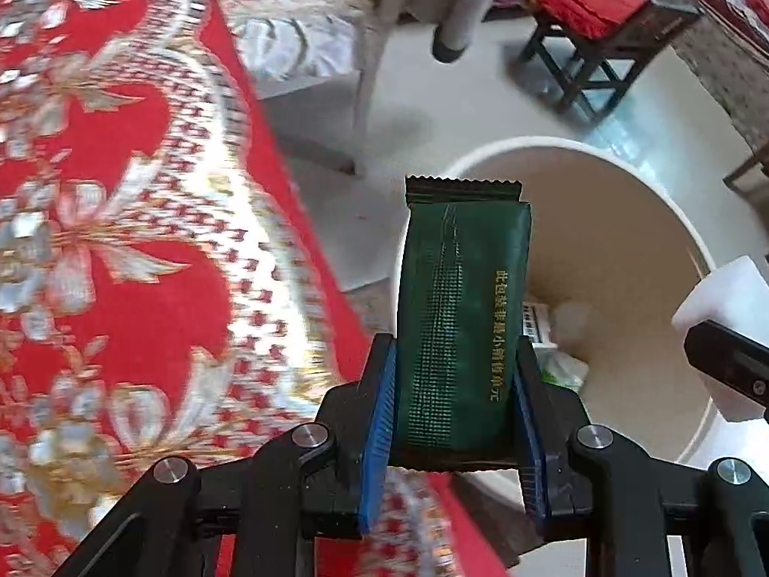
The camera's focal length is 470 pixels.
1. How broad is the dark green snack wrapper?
2.9 cm
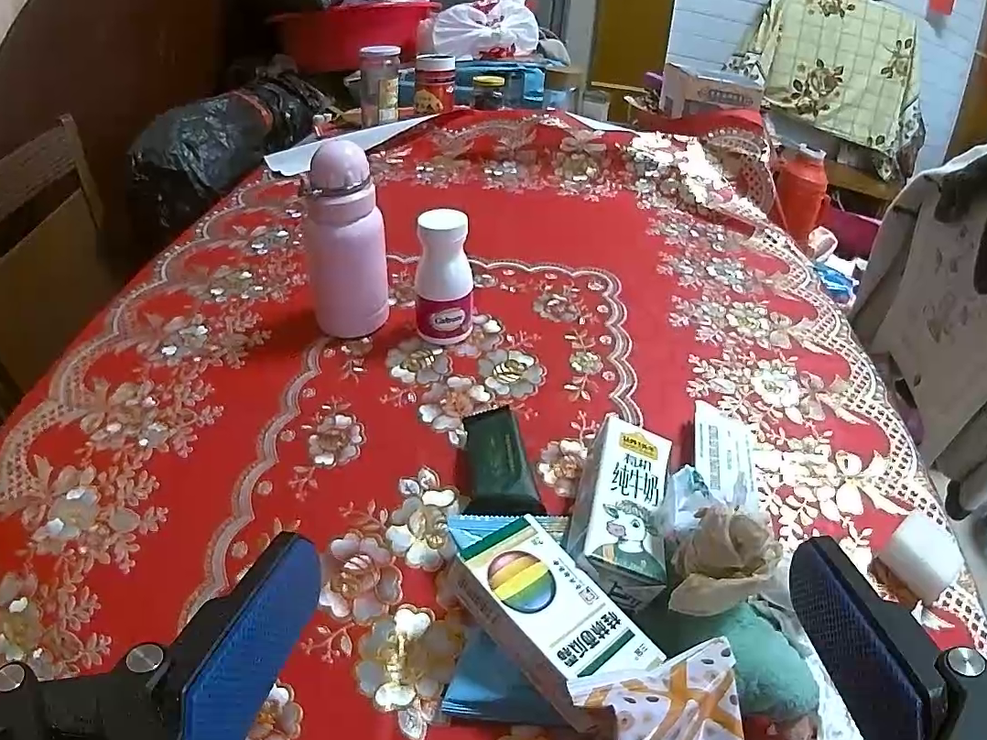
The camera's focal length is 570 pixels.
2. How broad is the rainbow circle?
3.3 cm
